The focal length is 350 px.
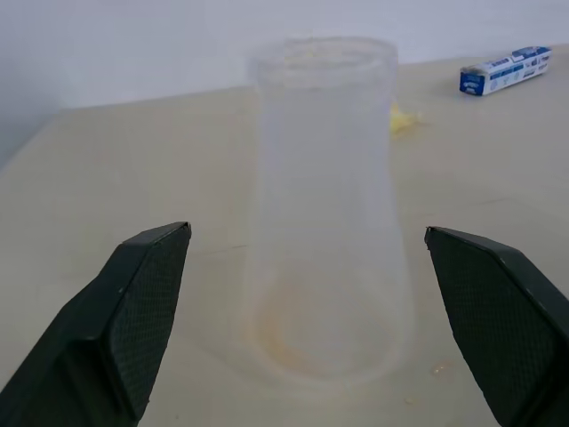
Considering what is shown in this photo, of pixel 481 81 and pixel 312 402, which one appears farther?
pixel 481 81

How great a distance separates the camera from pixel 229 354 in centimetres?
18.0

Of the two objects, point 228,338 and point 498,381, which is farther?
point 228,338

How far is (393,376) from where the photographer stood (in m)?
0.160

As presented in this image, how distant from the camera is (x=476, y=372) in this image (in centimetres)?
7.6

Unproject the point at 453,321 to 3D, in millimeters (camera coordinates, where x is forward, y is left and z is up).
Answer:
(86, -42, -26)

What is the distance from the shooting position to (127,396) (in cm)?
6.3

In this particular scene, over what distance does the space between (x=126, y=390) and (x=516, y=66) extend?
0.581 meters

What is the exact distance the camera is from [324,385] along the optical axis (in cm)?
16.2

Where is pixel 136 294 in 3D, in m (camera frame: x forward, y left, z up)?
(0.065, 0.027, -0.015)

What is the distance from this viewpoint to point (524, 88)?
0.474 meters

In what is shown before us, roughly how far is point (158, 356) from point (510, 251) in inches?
3.08

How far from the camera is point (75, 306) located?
0.198 feet

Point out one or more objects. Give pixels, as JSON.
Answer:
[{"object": "bottle", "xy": [324, 214]}]

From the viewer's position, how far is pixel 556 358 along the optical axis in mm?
57

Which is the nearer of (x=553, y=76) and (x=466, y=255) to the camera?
(x=466, y=255)

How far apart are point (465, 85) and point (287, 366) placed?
46.8 centimetres
